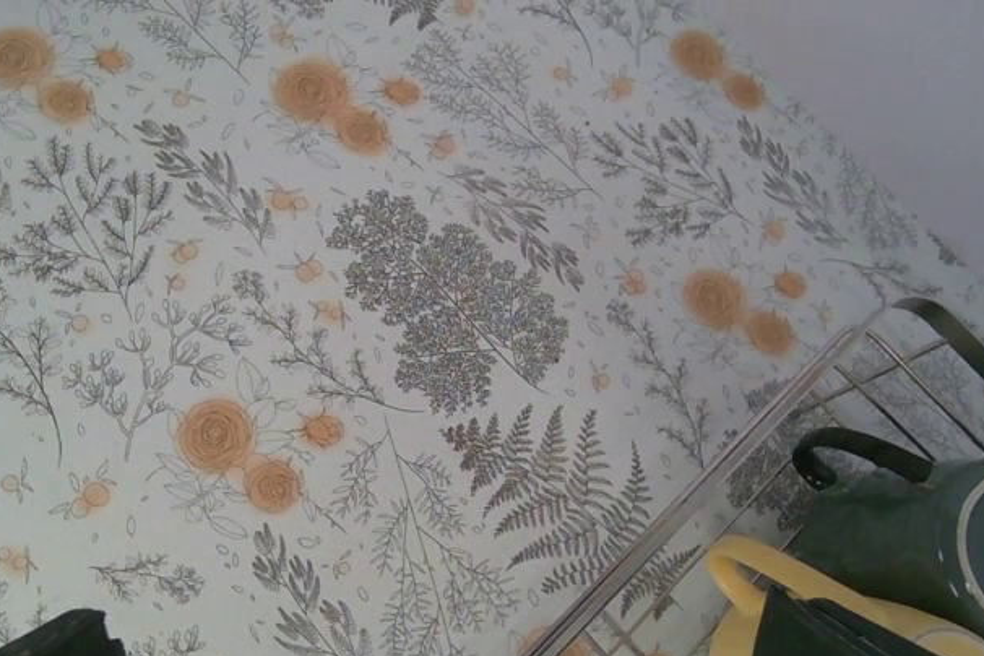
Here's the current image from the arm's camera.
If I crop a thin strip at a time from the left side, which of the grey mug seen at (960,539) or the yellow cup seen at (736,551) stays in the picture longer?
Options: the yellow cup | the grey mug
the grey mug
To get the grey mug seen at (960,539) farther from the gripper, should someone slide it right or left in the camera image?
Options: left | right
right
